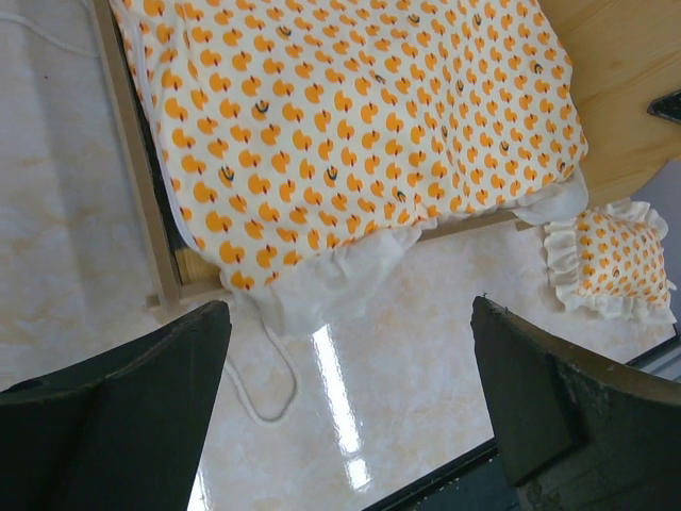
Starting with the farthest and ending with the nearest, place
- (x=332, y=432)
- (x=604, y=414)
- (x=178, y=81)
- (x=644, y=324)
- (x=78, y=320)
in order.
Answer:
(x=644, y=324) > (x=332, y=432) > (x=78, y=320) > (x=178, y=81) > (x=604, y=414)

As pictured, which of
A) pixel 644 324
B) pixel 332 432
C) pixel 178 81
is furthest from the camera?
pixel 644 324

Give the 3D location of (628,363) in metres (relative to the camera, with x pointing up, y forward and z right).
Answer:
(-0.169, 0.646, 0.444)

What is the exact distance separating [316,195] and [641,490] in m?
0.279

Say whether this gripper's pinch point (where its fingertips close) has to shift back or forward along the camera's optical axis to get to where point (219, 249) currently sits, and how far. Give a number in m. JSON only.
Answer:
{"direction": "forward", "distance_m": 0.125}

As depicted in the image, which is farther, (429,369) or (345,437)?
(429,369)

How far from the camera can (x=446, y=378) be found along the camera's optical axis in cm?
49.1

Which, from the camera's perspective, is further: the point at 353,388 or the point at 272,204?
the point at 353,388

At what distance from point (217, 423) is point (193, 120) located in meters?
0.260

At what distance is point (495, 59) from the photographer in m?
0.436

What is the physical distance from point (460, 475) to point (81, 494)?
1.594ft

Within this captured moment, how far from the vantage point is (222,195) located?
28.7 cm

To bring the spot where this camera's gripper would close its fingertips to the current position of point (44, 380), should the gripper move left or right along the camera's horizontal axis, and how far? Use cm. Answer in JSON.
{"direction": "left", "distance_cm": 5.8}

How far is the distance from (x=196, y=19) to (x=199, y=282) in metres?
0.202

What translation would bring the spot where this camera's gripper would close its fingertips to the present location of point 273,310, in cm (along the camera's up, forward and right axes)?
(-2.0, 15.3, -5.3)

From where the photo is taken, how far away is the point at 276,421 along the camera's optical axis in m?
0.396

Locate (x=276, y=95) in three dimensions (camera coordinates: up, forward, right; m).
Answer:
(0.124, 0.319, -0.054)

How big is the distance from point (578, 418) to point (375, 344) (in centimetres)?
38.8

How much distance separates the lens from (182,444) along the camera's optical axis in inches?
4.23

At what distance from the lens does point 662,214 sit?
749 millimetres

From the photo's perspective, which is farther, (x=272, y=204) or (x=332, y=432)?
(x=332, y=432)

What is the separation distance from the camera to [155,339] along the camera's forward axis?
10.4cm

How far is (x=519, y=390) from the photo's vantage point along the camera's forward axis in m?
0.105

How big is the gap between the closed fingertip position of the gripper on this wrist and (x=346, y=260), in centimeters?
19.3

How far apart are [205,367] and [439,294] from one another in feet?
1.373

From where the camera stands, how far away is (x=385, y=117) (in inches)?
13.42

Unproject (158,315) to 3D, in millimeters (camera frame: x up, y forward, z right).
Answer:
(-53, 371, -168)
